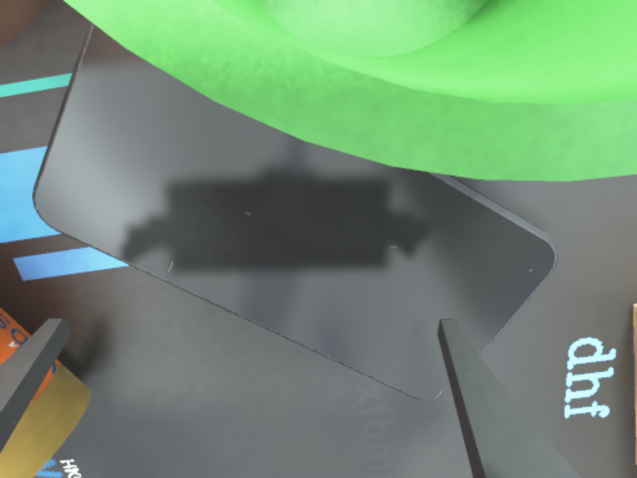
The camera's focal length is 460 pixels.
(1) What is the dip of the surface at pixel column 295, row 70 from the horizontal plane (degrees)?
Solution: Approx. 0 degrees.
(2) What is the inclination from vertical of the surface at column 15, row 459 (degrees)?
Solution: Approx. 41 degrees.
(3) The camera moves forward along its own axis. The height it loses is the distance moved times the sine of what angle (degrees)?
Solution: Approx. 67 degrees.
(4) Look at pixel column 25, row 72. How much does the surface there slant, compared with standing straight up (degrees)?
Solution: Approx. 90 degrees.
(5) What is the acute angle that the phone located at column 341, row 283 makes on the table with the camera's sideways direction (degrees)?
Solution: Approx. 30 degrees.
